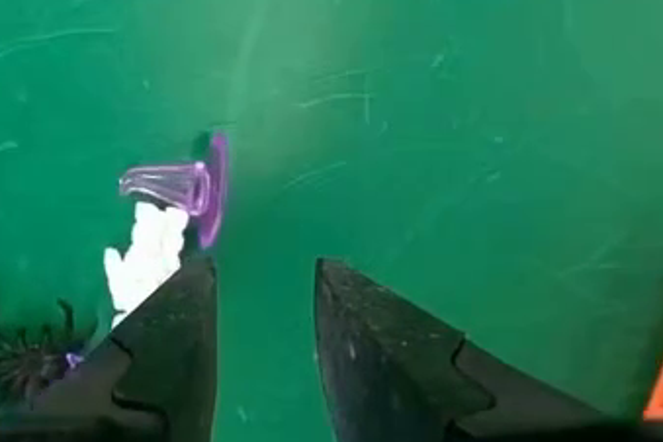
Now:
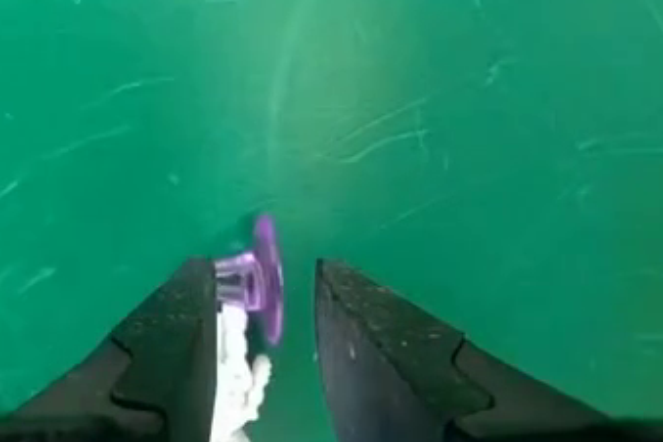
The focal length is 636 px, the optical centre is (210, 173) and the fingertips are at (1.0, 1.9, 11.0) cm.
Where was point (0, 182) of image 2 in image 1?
out of view
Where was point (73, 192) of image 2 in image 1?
[50, 76]
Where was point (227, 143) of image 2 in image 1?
[199, 64]
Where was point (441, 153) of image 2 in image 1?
[380, 117]
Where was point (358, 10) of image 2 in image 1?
out of view
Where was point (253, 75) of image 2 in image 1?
[233, 9]
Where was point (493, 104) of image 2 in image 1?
[432, 86]
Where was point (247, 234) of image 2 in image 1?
[200, 149]
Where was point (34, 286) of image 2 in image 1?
out of view
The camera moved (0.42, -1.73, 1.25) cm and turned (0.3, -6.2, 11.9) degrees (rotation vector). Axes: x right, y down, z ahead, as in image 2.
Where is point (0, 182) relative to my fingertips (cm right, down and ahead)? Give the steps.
In image 1: out of view, so can't triangulate
Estimated depth: about 11.9 cm
Right of the camera = (x - centre x) * depth / focal length = (0 - 210) * 11.9 / 636 = -3.9 cm
Down from the camera = (y - centre y) * depth / focal length = (182 - 173) * 11.9 / 636 = 0.2 cm
From the fingertips = (right, down, depth) - fingertips = (-3.9, 0.2, 11.9) - (1.0, 1.9, 11.0) = (-4.9, -1.7, 0.9) cm
Between the fingers? maybe
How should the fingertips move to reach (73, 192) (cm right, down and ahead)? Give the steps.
In image 1: (50, 76)
Lens distortion: small
Corrected for the turn = (50, 76) rotated by (-0.3, 6.2, -11.9) degrees = (105, 109)
Disparity in y = 109 - 192 = -83 px
Pixels from centre = 109 - 173 = -64 px
Depth = (focal length * move down - pixels from centre * move ahead) / disparity = (636 * (-1.73) - (-64) * 1.25) / (-83) = (-1100.28 - (-80)) / (-83) = -1020.28 / (-83) = 12.3 cm
Right of the camera = (x - centre x) * depth / focal length = (73 - 210) * 12.3 / 636 = -2.6 cm
Down from the camera = (y - centre y) * depth / focal length = (192 - 173) * 12.3 / 636 = 0.4 cm
From the fingertips = (right, down, depth) - fingertips = (-2.6, 0.4, 12.3) - (1.0, 1.9, 11.0) = (-3.6, -1.5, 1.3) cm
Between the fingers? no
